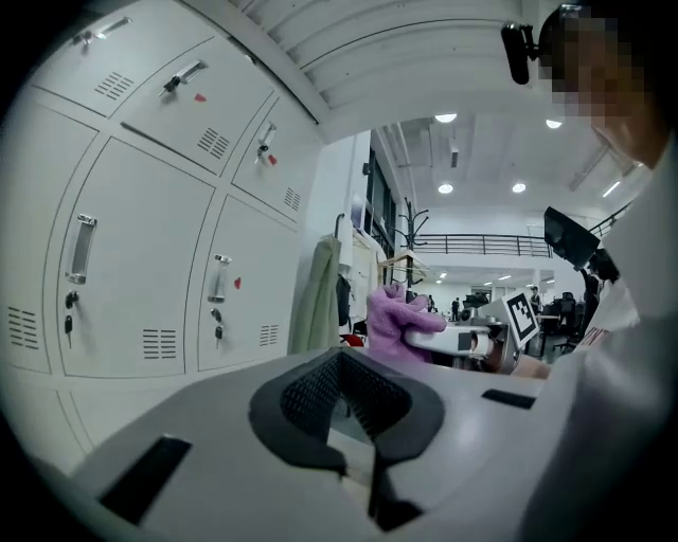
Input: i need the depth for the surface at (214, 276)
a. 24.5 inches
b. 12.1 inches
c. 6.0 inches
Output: b. 12.1 inches
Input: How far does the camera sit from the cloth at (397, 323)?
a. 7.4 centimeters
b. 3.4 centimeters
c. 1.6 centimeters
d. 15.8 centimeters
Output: d. 15.8 centimeters
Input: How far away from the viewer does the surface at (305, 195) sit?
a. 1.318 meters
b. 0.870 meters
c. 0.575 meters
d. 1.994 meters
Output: c. 0.575 meters
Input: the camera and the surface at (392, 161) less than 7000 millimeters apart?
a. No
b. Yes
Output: b. Yes
